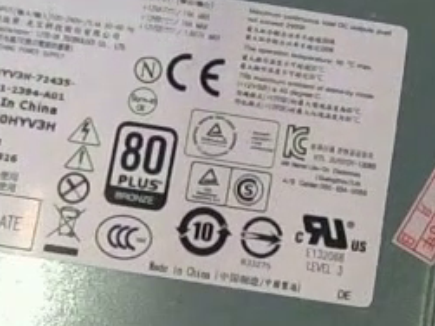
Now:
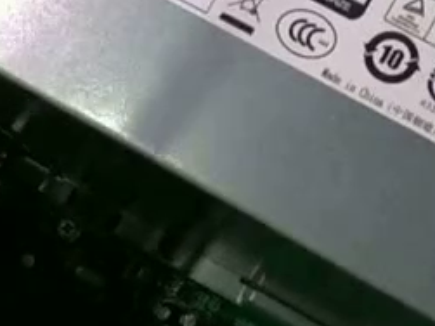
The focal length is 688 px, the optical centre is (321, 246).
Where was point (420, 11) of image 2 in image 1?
[214, 181]
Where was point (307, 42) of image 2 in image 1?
[127, 244]
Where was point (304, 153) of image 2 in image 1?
out of view
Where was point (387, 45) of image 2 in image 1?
[196, 222]
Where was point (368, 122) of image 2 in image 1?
[202, 295]
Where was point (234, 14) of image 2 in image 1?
[56, 242]
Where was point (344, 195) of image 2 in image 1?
out of view
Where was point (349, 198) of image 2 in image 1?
out of view
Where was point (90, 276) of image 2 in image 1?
out of view
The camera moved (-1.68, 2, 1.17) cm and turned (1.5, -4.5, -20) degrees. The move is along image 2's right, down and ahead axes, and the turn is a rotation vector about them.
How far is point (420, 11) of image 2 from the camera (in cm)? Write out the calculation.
Same point in image 1: (214, 181)
Lens distortion: small
Without the rotation = (214, 181) rotated by (-1.5, 4.5, 20) degrees = (293, 176)
Parallax in y = 176 - 11 = 165 px
Pixels from centre = 176 - 246 = -70 px
Depth = (focal length · move down - pixels from centre · move ahead) / parallax = (688 · 2 - (-70) · 1.17) / 165 = (1376 - (-81.9)) / 165 = 1457.9 / 165 = 8.8 cm
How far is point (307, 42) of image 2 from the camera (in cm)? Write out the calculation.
Same point in image 1: (127, 244)
Lens distortion: small
Without the rotation = (127, 244) rotated by (-1.5, 4.5, 20) degrees = (192, 206)
Parallax in y = 206 - 42 = 164 px
Pixels from centre = 206 - 246 = -40 px
Depth = (focal length · move down - pixels from centre · move ahead) / parallax = (688 · 2 - (-40) · 1.17) / 164 = (1376 - (-46.8)) / 164 = 1422.8 / 164 = 8.7 cm
